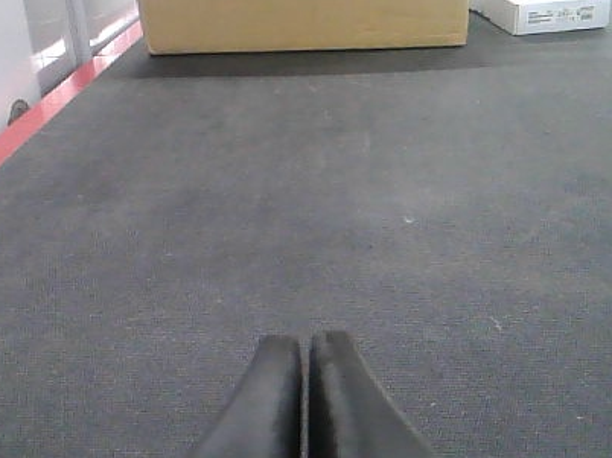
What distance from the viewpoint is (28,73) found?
3.152ft

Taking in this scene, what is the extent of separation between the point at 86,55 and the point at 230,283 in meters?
0.780

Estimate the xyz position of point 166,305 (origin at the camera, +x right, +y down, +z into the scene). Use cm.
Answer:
(-8.7, 4.8, 47.4)

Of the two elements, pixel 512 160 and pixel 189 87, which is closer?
pixel 512 160

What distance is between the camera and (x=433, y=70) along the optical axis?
930 mm

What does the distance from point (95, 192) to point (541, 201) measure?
36.7 centimetres

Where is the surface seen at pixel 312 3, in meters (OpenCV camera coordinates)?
(0.010, -0.312, 1.030)

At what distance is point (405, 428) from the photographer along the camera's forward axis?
0.093 metres

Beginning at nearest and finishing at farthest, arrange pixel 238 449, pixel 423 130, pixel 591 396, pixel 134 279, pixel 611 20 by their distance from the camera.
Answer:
pixel 238 449 < pixel 591 396 < pixel 134 279 < pixel 423 130 < pixel 611 20

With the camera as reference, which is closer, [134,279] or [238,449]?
[238,449]

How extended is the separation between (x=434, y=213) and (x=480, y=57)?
48.0 centimetres

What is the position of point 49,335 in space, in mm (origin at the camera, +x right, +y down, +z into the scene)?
(-152, 63, 451)

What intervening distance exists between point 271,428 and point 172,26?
40.72 inches

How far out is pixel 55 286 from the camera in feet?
1.649

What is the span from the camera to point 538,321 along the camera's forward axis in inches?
17.25

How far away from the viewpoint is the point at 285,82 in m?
0.917

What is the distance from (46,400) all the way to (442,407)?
20.4 centimetres

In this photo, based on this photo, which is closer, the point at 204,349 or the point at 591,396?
the point at 591,396

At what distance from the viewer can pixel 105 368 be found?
1.372 feet

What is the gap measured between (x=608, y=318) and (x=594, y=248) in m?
0.082

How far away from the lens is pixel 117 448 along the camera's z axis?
1.193 ft

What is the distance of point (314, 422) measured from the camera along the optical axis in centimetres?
10.3

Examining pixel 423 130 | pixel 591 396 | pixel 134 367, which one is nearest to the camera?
pixel 591 396
